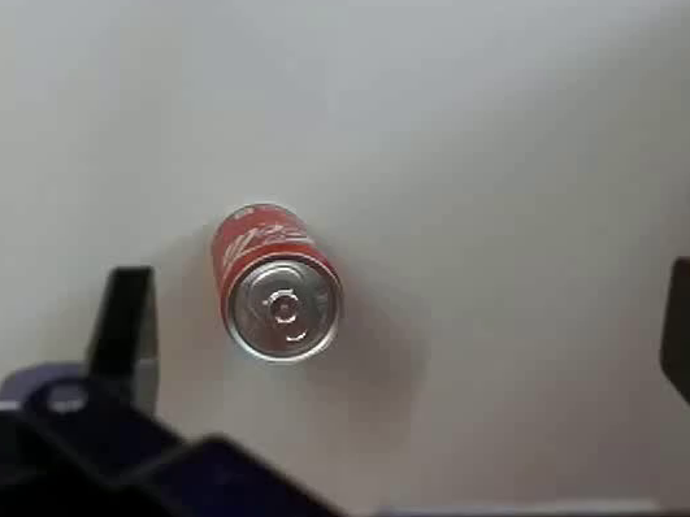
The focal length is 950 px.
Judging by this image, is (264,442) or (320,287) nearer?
(320,287)

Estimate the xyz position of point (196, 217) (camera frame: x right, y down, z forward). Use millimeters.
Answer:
(-82, -23, 519)

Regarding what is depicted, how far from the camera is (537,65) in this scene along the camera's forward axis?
0.535 metres

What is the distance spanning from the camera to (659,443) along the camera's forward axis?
0.617m

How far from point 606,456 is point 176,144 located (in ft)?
1.069

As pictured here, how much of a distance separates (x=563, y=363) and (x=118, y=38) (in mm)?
321

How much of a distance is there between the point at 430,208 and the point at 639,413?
18.8 cm

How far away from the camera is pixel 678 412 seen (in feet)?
2.013

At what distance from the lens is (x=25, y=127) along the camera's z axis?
48.7 cm

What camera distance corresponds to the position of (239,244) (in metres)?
0.459

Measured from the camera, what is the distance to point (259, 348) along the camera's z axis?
438 mm

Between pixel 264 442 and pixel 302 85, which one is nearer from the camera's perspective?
pixel 302 85

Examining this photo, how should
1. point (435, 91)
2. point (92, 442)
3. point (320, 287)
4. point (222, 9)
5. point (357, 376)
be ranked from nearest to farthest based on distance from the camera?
point (92, 442) < point (320, 287) < point (222, 9) < point (435, 91) < point (357, 376)

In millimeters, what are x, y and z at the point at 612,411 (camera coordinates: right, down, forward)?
(159, 91, 604)

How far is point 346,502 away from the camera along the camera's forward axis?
58.7 centimetres

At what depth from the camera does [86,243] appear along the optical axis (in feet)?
1.676

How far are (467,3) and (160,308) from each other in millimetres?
238

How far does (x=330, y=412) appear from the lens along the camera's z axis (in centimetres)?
56.8

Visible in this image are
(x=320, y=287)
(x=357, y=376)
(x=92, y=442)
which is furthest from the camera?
(x=357, y=376)

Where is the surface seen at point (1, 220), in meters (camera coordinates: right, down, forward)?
(-0.186, -0.020, 0.498)

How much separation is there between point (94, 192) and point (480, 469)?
0.940 feet

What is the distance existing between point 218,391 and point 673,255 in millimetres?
278
